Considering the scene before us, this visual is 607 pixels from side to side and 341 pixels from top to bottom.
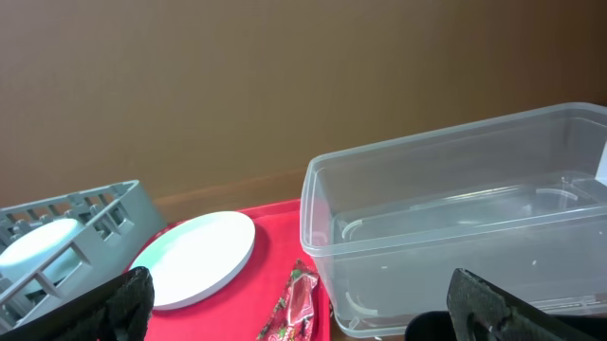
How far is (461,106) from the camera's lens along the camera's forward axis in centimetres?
56.3

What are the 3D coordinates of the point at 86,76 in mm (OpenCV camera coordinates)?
(-416, -181, 592)

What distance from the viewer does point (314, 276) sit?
1.111 feet

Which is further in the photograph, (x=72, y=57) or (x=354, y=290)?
(x=72, y=57)

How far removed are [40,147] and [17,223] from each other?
212 millimetres

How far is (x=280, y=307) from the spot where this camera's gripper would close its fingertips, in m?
0.246

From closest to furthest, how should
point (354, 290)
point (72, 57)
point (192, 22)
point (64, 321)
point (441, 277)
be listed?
point (64, 321)
point (441, 277)
point (354, 290)
point (192, 22)
point (72, 57)

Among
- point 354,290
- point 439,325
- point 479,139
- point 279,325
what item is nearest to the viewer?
point 439,325

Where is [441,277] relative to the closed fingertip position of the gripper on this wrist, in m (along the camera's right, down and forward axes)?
(0.115, 0.053, 0.154)

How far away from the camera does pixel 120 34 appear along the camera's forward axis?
0.555 metres

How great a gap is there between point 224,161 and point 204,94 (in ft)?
0.466

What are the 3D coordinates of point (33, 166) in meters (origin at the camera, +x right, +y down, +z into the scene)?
(-0.605, -0.007, 0.690)

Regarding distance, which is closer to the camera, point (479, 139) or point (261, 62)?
point (479, 139)

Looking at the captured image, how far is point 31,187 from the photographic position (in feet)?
2.345

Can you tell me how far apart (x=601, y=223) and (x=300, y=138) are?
46.6 centimetres

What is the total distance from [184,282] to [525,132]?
0.451 meters

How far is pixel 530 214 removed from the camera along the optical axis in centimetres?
34.2

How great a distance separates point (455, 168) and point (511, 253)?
0.162 metres

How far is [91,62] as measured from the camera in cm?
58.0

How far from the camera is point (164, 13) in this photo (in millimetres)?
534

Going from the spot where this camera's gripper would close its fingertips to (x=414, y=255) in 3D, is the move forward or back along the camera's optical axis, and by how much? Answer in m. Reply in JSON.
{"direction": "forward", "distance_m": 0.143}

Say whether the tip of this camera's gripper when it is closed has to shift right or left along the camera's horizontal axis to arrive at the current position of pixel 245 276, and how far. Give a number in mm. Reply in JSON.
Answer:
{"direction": "left", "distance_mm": 69}

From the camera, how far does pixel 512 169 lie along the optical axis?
0.367 meters

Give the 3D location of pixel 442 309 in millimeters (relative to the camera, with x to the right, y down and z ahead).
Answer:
(124, 123, 268)

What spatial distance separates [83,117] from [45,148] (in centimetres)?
13.1

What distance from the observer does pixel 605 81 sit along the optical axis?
52.5 cm

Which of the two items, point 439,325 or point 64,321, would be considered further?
point 439,325
